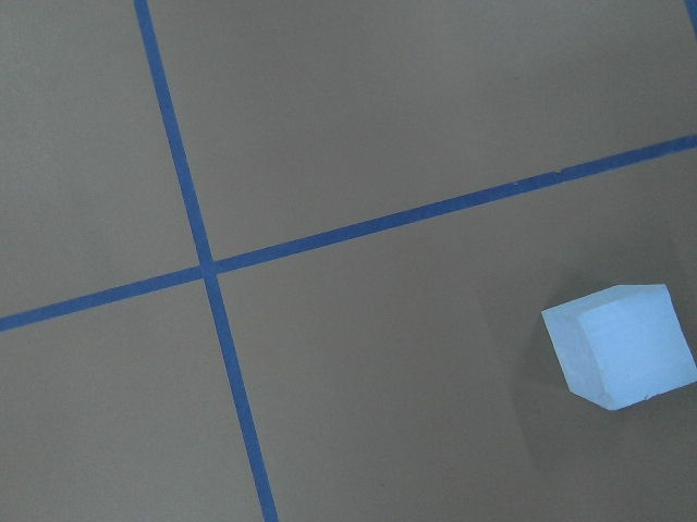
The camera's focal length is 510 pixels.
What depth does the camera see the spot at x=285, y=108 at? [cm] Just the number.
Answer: 38.0
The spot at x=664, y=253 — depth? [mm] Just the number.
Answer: 371
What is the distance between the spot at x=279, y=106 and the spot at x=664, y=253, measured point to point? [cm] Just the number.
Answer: 30.6
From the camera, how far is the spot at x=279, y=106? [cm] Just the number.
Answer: 38.0
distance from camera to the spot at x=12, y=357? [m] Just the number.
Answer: 0.377
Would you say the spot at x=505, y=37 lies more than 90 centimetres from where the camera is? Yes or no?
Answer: No.
